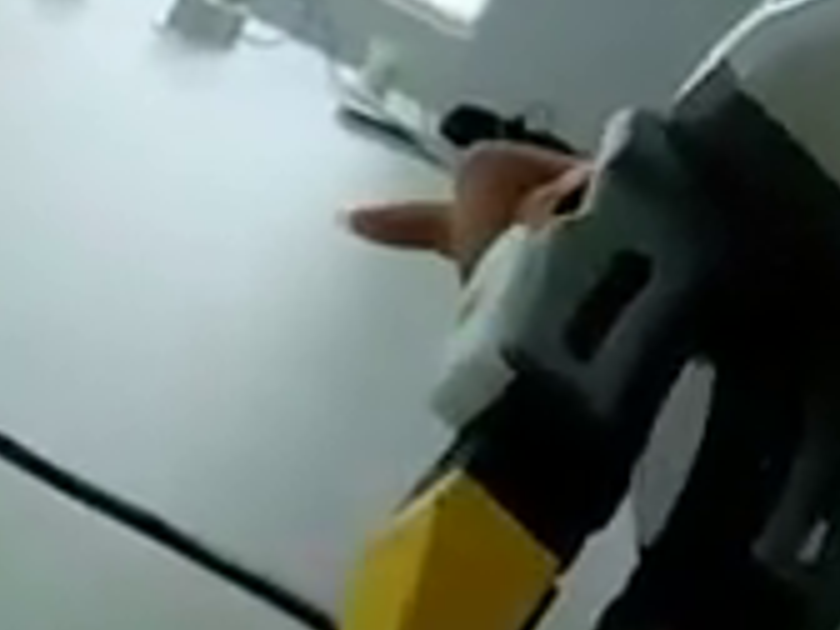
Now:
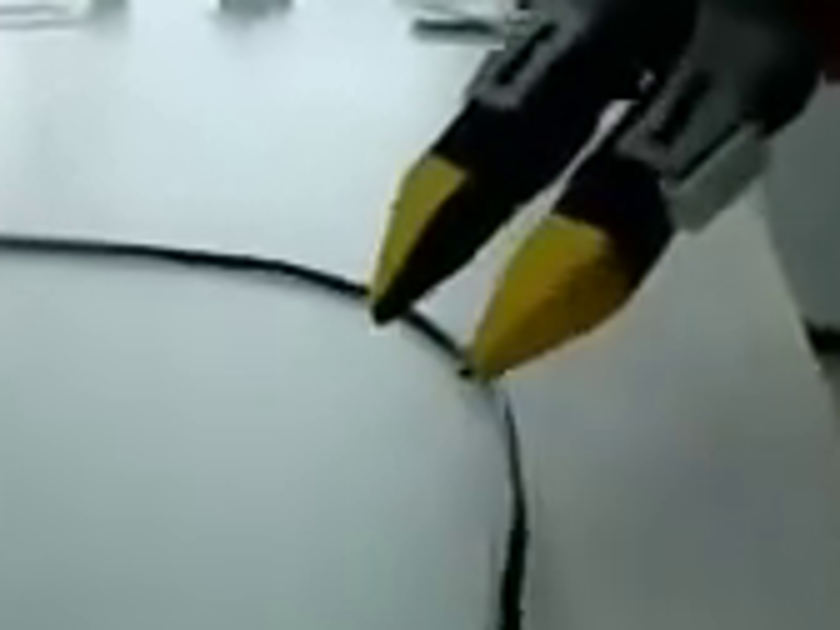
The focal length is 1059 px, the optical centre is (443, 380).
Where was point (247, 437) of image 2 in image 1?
[62, 458]
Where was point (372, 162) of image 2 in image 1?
[258, 229]
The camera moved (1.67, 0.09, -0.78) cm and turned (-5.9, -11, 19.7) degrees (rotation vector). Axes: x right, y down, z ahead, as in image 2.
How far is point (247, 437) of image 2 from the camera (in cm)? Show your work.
Same point in image 1: (62, 458)
Lens distortion: too large to triangulate
Depth by eye: about 35.9 cm
